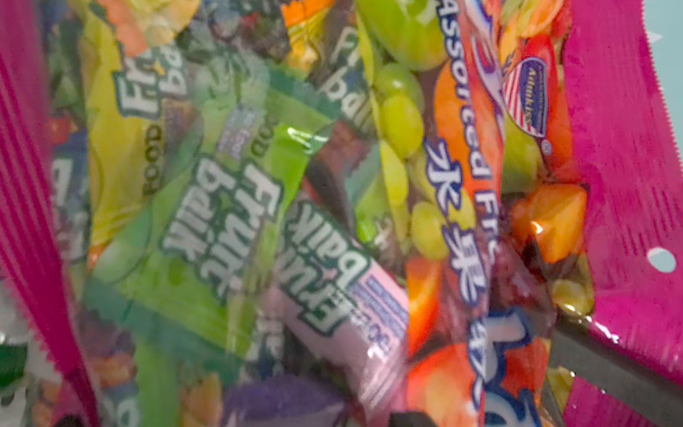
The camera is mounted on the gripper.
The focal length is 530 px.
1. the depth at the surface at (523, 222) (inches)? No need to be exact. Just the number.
8
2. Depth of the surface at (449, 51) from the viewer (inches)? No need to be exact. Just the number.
6
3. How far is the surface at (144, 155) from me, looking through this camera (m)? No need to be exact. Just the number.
0.08
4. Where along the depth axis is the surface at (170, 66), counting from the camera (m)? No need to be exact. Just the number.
0.08
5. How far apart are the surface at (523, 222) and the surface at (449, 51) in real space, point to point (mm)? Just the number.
76
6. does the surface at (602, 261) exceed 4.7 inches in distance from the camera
Yep.
